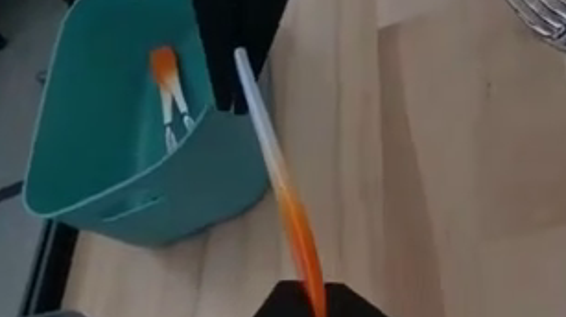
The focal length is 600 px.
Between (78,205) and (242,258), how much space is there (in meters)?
0.09

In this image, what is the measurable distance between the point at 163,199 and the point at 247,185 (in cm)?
4.8

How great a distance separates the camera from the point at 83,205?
31.0cm

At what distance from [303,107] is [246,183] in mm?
65

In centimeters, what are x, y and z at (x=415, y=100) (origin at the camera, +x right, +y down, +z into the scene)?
(6.9, -3.0, 31.9)

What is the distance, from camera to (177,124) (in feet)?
1.35

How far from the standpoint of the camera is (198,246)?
359mm

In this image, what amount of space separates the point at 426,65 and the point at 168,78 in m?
0.20

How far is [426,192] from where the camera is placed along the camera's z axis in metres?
0.29

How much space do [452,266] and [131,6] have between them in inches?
12.17

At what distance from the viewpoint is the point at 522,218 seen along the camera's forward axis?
25.4cm

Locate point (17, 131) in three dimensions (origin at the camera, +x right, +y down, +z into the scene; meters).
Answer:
(-1.182, -0.117, 2.641)

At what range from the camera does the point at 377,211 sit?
29.9cm

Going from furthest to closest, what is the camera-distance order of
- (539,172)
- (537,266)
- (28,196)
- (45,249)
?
(45,249) > (28,196) > (539,172) > (537,266)

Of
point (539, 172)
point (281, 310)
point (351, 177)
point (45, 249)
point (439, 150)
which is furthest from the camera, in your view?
point (45, 249)

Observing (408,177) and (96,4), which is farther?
(96,4)

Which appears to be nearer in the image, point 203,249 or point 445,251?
point 445,251

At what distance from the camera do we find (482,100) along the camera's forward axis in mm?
296

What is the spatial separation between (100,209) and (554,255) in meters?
0.22

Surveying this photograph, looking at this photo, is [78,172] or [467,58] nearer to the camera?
[467,58]

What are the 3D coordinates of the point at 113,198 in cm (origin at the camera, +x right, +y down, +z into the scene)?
(-8.8, 2.1, 30.5)

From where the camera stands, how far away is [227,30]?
0.550 ft

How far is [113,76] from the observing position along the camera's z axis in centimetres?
45.2
